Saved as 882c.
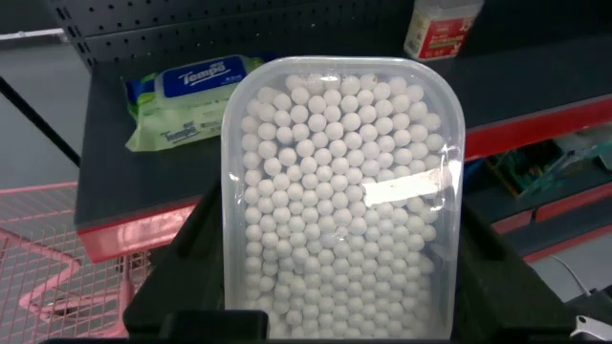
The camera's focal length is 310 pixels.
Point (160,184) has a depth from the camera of 33.6 cm.
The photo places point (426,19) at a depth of 44.3 cm.
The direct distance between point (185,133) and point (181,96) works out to 4.1 cm.
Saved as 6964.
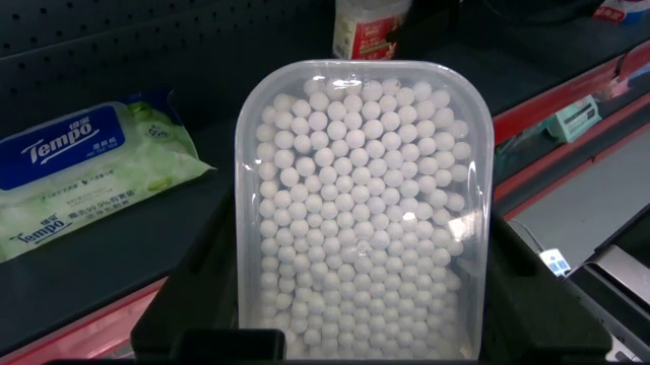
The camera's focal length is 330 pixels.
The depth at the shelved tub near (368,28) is 39.3 cm.
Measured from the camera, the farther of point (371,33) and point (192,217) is point (371,33).
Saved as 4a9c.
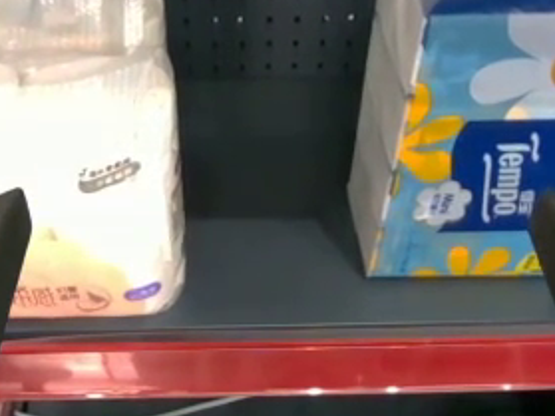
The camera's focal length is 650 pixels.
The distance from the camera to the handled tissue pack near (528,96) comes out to 35.2 cm.
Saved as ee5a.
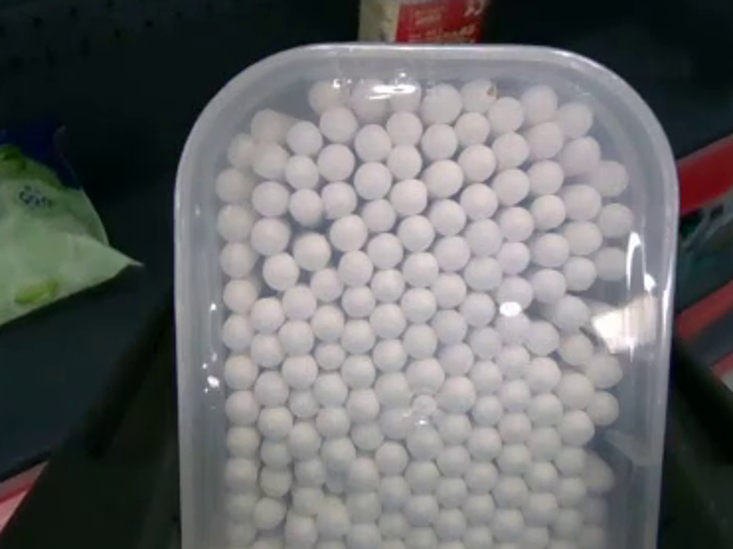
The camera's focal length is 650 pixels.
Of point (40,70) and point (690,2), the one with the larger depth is point (690,2).
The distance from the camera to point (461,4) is 43.9 cm.
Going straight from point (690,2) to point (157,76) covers 45.3 cm.
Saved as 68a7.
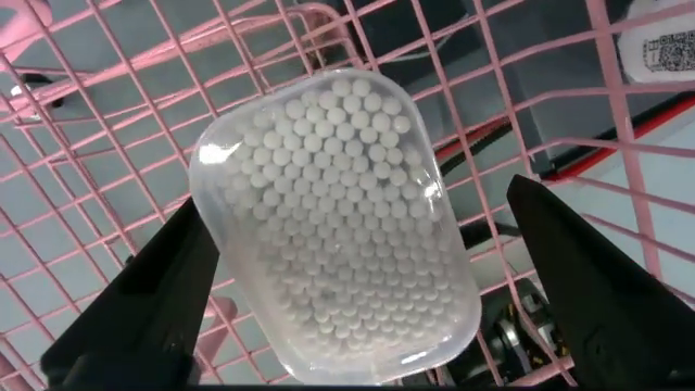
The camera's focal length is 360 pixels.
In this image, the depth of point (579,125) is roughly 26.2 cm.
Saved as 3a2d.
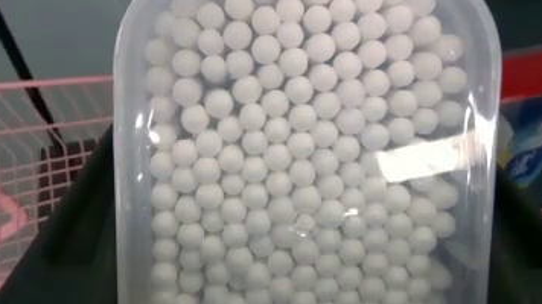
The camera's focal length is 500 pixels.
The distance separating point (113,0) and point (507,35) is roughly 159.8 cm.
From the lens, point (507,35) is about 41.0 cm away.
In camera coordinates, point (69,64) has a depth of 158.8 cm.
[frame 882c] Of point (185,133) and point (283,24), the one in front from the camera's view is point (185,133).
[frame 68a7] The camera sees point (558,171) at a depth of 26.5 cm.
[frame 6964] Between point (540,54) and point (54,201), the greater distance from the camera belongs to point (540,54).
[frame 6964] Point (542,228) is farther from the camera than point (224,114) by 94.4 cm.
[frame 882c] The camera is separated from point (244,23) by 50.4 cm.
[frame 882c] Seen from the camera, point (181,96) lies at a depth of 34.4 cm.
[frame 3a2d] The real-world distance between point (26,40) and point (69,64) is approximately 18.8 cm.
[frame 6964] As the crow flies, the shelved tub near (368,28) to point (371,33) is 1.0 cm.
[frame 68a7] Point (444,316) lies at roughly 10.5 cm from the camera.
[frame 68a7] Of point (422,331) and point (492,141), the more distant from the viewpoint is point (492,141).
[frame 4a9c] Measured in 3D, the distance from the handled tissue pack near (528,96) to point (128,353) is 27.4 cm.
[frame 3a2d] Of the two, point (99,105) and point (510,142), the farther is point (99,105).
